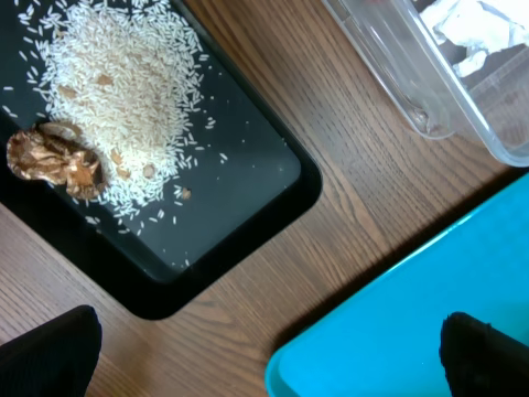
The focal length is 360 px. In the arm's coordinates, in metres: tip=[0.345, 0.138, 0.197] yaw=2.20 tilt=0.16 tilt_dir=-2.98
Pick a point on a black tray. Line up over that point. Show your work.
Black tray: at (255, 192)
Spot straight below the gripper: (254, 163)
Gap right in the image ~ 0.000 m
Gap up in the image ~ -0.024 m
Image right, in the arm's axes = (cos(yaw), sin(yaw)) = (cos(2.20), sin(2.20)) = (-0.589, 0.808)
Image up, in the arm's axes = (-sin(yaw), cos(yaw)) = (-0.808, -0.589)
Move = gap right * image right + gap up * image up = 0.000 * (-0.589, 0.808) + (-0.024) * (-0.808, -0.589) = (0.019, 0.014) m
Target = tip + move = (0.345, 0.138) + (0.019, 0.014) = (0.364, 0.152) m
Distance to move = sqrt(0.019**2 + 0.014**2) = 0.024 m
Lined up to begin with (within 0.02 m)? 0.024 >= 0.02, so no
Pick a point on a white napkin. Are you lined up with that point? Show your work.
White napkin: at (485, 25)
Spot straight below the gripper: (254, 163)
Gap right in the image ~ 0.148 m
Gap up in the image ~ 0.099 m
Image right, in the arm's axes = (cos(yaw), sin(yaw)) = (cos(2.20), sin(2.20)) = (-0.589, 0.808)
Image up, in the arm's axes = (-sin(yaw), cos(yaw)) = (-0.808, -0.589)
Move = gap right * image right + gap up * image up = 0.148 * (-0.589, 0.808) + 0.099 * (-0.808, -0.589) = (-0.167, 0.061) m
Target = tip + move = (0.345, 0.138) + (-0.167, 0.061) = (0.178, 0.199) m
Distance to move = sqrt((-0.167)**2 + 0.061**2) = 0.178 m
Lined up (within 0.02 m)? 0.178 >= 0.02, so no
